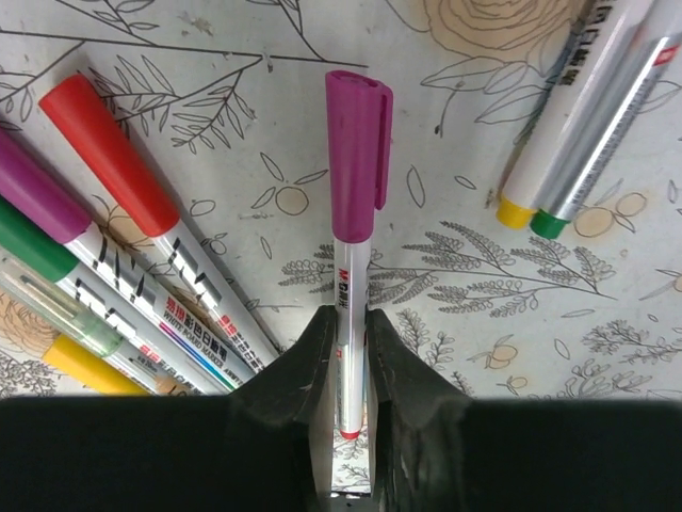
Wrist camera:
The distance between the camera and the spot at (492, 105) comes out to 113 millimetres.
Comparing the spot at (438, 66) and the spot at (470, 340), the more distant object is the spot at (470, 340).
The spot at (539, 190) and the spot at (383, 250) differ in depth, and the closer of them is the spot at (539, 190).
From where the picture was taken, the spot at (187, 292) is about 152 millimetres away.
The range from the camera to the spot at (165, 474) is 31 millimetres.
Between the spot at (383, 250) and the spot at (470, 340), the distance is 53 millimetres.
